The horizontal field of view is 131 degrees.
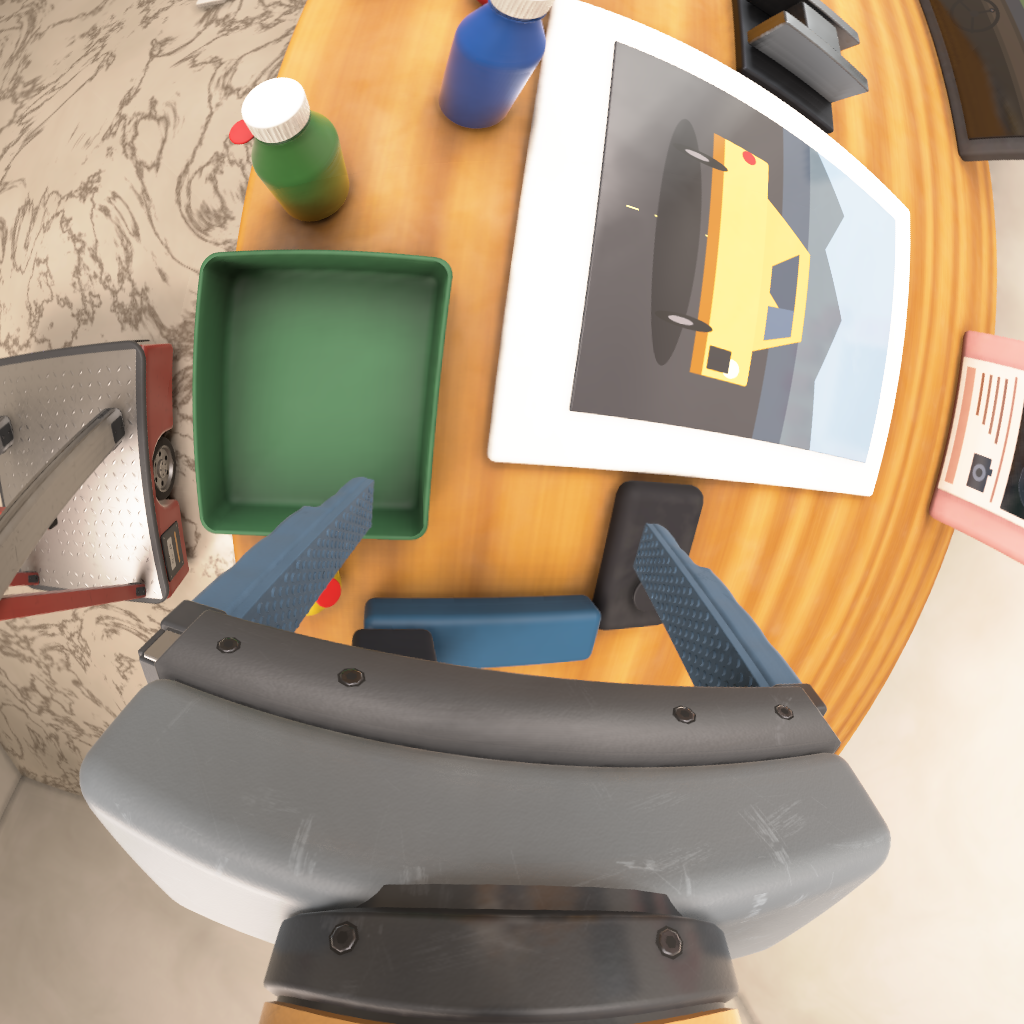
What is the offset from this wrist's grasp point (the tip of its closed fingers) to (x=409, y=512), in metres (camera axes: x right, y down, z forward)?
(-0.066, -0.006, 0.084)

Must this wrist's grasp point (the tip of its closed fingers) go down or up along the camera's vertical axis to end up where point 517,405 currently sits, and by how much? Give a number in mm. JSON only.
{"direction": "up", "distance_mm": 74}

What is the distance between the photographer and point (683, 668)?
17.31 inches

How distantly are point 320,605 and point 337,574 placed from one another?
0.032 metres

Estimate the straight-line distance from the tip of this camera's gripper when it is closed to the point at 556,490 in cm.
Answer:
12.3

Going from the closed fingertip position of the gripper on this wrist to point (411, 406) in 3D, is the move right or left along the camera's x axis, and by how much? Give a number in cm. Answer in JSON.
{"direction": "left", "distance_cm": 6.2}

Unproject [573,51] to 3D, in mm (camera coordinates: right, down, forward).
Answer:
(43, -324, 193)

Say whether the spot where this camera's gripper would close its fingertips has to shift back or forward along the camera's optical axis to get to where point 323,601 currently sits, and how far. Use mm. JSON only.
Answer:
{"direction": "forward", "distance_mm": 52}

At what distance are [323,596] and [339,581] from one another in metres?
0.030

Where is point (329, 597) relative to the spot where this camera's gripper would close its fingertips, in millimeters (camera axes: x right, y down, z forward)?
(-113, 48, 55)

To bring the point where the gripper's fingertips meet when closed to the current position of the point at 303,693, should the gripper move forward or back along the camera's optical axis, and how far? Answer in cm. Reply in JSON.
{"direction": "back", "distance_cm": 14.7}

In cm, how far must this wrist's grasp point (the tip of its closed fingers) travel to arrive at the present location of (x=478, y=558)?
12.5

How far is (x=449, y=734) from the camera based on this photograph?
6.1 centimetres

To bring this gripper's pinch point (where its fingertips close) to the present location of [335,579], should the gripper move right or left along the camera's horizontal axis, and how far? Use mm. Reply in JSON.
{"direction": "left", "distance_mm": 110}

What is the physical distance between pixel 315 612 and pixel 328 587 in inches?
1.39

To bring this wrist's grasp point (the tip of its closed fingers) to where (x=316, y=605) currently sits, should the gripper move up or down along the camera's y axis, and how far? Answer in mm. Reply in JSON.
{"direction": "down", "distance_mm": 56}

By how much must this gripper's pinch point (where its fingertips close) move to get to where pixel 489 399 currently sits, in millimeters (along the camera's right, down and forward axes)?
(-13, -80, 80)

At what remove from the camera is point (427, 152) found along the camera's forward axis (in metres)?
0.217

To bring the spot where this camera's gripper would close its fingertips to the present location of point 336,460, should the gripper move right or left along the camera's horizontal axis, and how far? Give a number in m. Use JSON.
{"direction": "left", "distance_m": 0.112}

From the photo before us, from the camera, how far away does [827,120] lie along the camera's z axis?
0.241 meters
